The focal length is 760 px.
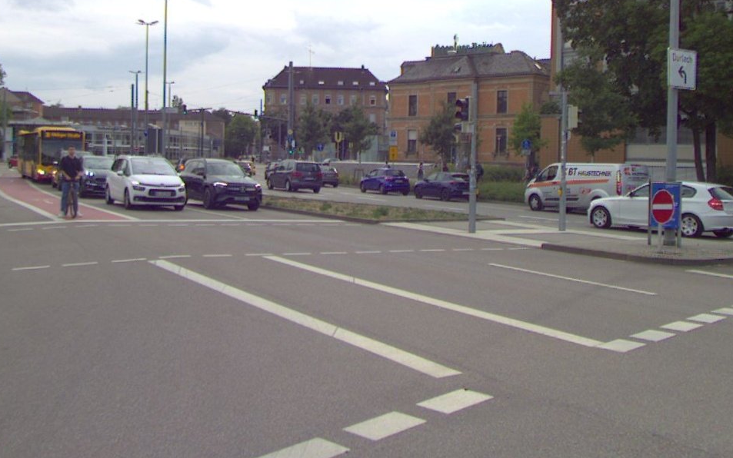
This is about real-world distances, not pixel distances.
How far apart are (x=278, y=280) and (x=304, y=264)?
1.68 m

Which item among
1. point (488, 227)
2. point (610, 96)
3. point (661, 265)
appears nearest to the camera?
point (661, 265)

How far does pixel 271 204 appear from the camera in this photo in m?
26.5

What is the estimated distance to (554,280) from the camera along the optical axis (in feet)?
34.8

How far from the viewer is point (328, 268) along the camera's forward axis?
10.7 metres

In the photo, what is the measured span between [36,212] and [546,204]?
785 inches

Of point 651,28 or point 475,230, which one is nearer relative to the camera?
point 475,230

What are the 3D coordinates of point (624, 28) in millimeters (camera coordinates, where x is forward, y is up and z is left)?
(34665, 8707, -11490)

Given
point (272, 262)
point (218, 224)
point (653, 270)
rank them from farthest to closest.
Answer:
point (218, 224) > point (653, 270) > point (272, 262)

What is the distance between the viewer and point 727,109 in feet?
110

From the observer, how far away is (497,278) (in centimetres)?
1047

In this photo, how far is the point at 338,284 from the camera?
9.26 meters

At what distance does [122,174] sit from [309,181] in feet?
57.4

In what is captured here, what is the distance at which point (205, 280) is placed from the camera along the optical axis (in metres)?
9.26

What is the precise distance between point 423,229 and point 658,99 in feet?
85.1

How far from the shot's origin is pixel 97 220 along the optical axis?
17492 mm

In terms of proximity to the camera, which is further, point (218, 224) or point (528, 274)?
point (218, 224)

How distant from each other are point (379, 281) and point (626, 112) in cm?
2572

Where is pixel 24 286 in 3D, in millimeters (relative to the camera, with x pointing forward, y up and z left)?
(8803, -655, 4053)

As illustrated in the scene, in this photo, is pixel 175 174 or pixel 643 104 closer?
pixel 175 174

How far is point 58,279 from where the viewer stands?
30.1ft

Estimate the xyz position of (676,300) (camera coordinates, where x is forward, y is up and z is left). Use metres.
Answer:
(9.23, -0.77, -3.54)

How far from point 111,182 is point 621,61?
25325 mm
